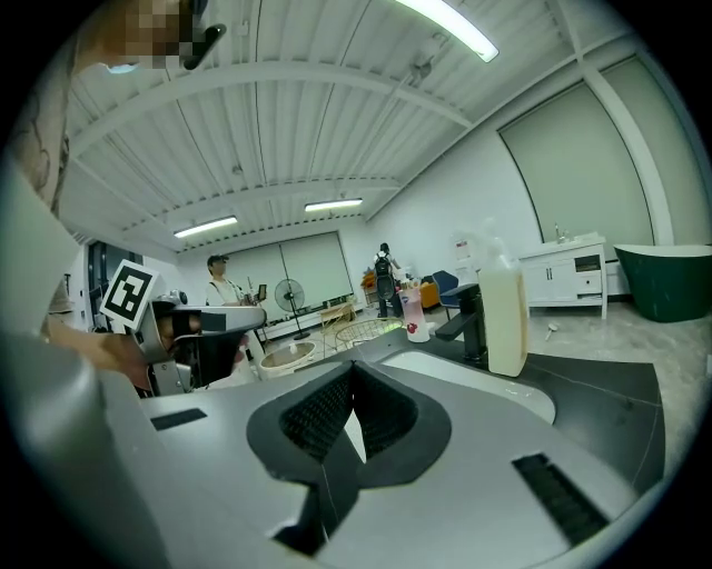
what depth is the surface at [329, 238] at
Roughly 501.0 cm from the viewpoint.
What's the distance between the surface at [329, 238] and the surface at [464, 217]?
My estimate is 366.0 cm.
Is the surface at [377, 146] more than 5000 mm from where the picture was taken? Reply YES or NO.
NO
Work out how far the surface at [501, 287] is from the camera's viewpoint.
About 24.2 cm from the camera.
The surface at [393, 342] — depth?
Its depth is about 59.6 cm.
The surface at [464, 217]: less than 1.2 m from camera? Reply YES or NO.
NO
